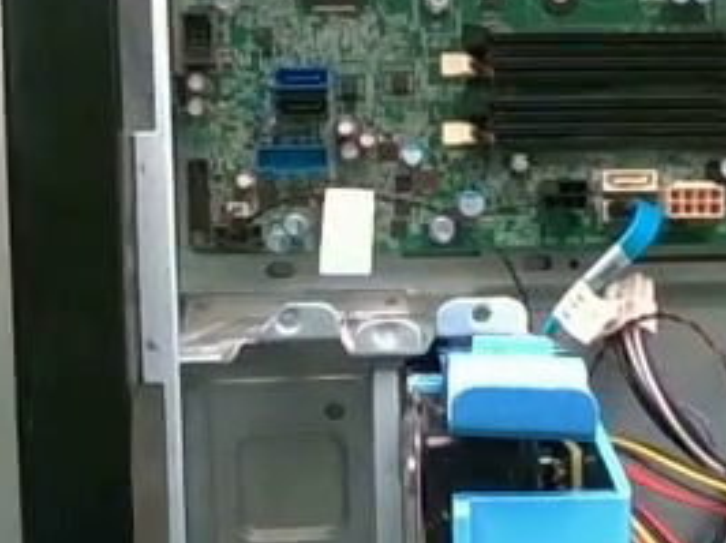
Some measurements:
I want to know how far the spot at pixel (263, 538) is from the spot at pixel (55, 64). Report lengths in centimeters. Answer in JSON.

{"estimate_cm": 21.4}

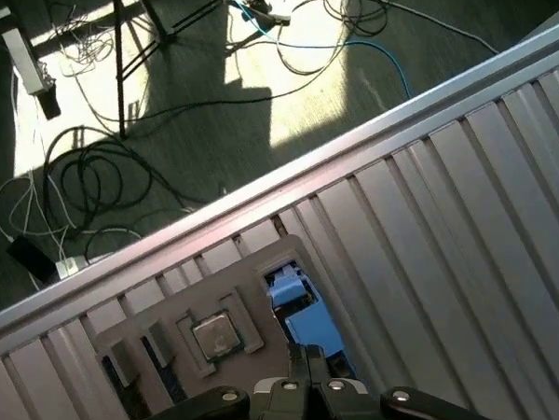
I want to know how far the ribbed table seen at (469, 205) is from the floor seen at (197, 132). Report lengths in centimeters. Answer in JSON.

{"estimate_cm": 98.3}

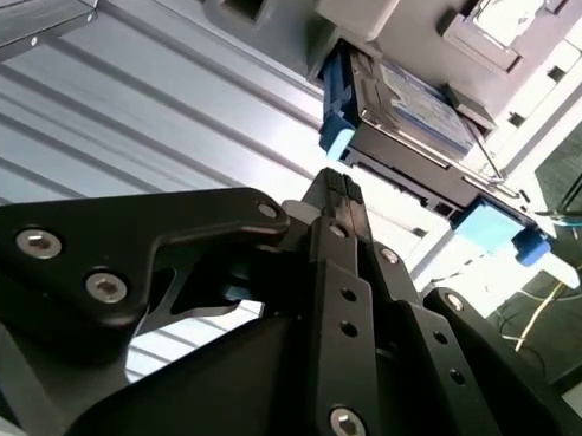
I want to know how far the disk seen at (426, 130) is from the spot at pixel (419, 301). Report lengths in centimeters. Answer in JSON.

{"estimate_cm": 13.3}

